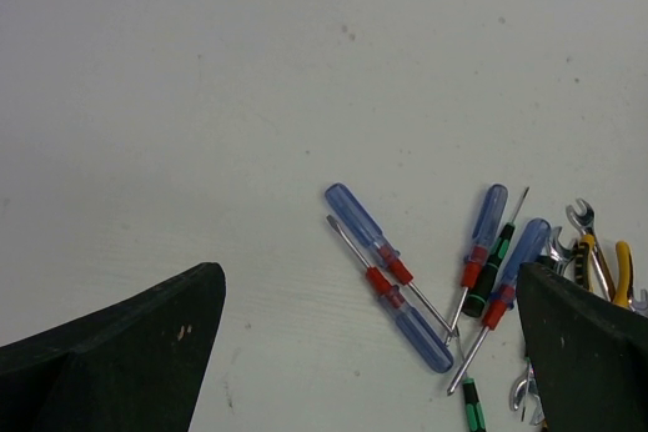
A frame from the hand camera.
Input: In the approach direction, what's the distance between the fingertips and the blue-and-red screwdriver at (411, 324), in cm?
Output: Around 10 cm forward.
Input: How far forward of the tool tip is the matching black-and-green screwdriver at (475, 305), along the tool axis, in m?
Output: 0.12 m along the approach axis.
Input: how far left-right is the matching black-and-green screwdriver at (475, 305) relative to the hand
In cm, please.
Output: Roughly 8 cm to the right for the matching black-and-green screwdriver at (475, 305).
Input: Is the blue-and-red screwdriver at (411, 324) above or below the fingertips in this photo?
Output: The blue-and-red screwdriver at (411, 324) appears below the fingertips in the photo.
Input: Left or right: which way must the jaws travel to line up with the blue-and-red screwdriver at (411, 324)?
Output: That's right.
